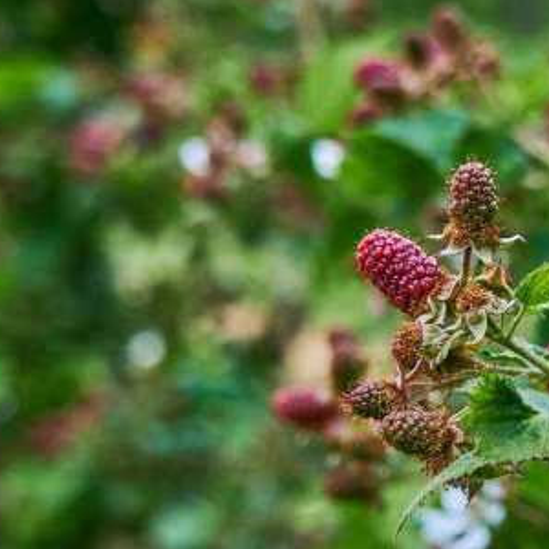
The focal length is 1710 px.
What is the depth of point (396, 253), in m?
0.494
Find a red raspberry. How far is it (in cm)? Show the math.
Location: (398, 269)
Opposite edges: (365, 238), (427, 295)
Size in pixels = sqrt((427 - 365)^2 + (295 - 238)^2) = 84 px
Physical size: about 2.4 cm
Depth = focal length * physical size / size in pixels = 1710 * 2.4 / 84 = 48.9 cm
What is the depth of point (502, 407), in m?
0.487
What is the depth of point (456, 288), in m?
0.491
